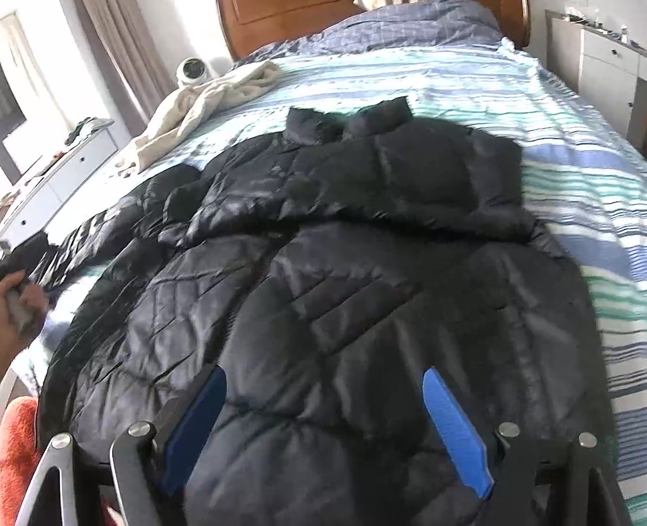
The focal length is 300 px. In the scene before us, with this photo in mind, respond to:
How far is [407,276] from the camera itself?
20.5 centimetres

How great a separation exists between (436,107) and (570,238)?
388 mm

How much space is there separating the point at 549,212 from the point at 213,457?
381 mm

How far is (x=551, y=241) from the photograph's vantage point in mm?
208

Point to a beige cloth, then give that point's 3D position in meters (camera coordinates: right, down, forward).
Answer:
(201, 101), at (-0.340, -0.457, 0.704)

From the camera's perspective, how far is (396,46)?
1.000m

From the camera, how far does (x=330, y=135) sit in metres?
0.446

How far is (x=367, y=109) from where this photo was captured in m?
0.450

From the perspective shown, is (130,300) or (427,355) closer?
(427,355)

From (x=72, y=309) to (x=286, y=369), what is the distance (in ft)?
1.273

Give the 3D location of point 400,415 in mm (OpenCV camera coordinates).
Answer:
(38, 74, 130)

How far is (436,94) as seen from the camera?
56.1 centimetres

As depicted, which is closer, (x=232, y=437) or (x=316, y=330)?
(x=232, y=437)

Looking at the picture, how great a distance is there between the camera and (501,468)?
0.050 metres

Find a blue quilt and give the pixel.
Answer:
[401, 22]

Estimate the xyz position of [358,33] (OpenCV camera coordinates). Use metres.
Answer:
(0.161, -1.096, 1.112)

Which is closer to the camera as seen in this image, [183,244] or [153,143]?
[183,244]

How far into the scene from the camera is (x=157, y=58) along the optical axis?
1644 mm

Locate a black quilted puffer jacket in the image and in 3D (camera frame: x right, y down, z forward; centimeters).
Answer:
(354, 288), at (2.1, 1.8, 20.7)

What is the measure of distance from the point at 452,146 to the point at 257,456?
0.385 m
